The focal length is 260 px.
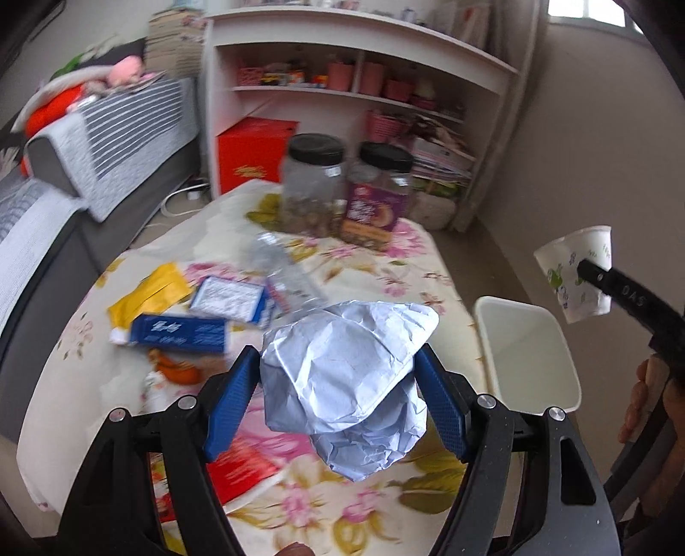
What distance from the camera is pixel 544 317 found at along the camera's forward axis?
408mm

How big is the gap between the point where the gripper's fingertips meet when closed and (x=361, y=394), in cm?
4.5

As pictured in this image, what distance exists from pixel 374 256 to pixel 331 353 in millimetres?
349

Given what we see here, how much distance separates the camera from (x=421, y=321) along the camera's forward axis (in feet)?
0.357

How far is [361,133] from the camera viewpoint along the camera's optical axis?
43.89 inches

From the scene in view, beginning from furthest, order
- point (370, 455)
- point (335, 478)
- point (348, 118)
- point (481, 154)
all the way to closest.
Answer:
point (348, 118), point (481, 154), point (335, 478), point (370, 455)

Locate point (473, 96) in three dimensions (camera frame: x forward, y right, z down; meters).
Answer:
(0.775, 0.558, -0.767)

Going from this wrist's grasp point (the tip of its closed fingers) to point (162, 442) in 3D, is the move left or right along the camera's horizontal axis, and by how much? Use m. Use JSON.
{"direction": "left", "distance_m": 0.047}

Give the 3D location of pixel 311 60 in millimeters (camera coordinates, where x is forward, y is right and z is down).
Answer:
(806, -108, -926)

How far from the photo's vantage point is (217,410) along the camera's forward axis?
68 millimetres

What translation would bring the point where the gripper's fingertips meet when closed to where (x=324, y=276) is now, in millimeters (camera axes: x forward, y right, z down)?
(256, -19, -43)

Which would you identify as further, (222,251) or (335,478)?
(222,251)

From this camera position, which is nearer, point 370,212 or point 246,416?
point 246,416

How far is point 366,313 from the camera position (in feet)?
0.355

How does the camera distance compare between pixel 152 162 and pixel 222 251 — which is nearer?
pixel 222 251

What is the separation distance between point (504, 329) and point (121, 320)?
2.165ft

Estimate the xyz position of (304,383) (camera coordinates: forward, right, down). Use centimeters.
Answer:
(8.8, -1.2, 3.6)

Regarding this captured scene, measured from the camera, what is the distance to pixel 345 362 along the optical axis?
0.094m

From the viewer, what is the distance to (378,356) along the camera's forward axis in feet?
0.314

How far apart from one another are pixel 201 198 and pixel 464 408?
114.5cm

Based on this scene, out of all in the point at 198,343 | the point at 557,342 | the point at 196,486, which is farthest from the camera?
the point at 557,342

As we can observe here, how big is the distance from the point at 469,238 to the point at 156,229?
1235 mm

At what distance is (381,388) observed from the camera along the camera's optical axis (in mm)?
89

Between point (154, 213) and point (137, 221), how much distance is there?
0.120 meters

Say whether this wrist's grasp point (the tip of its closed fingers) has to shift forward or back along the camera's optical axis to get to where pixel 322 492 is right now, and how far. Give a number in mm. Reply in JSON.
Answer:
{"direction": "forward", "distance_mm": 60}

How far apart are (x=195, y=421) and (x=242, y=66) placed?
117.9 centimetres

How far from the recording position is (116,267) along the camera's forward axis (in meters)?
0.332
